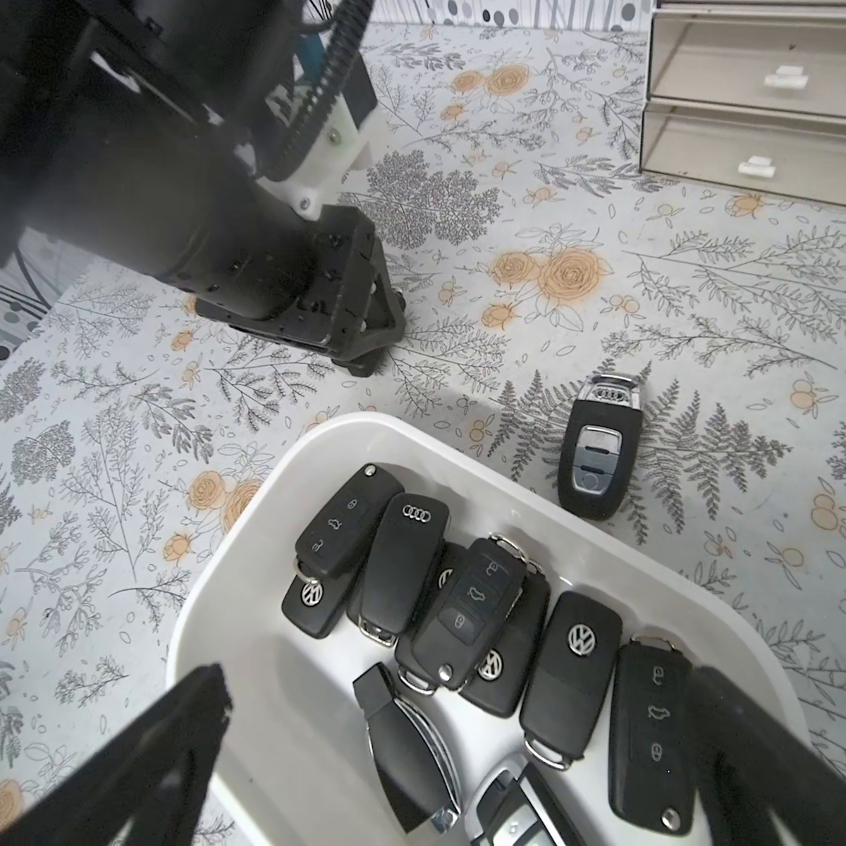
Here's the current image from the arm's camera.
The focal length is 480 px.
Suppose the gripper picks items starting from the bottom of the frame and working up. Which of the slim key at pixel (494, 689) or the Audi car key at pixel (598, 456) does it pick second?
The Audi car key.

If I draw an arrow from the gripper to the Audi car key at pixel (598, 456), does it point right or left?
Right.

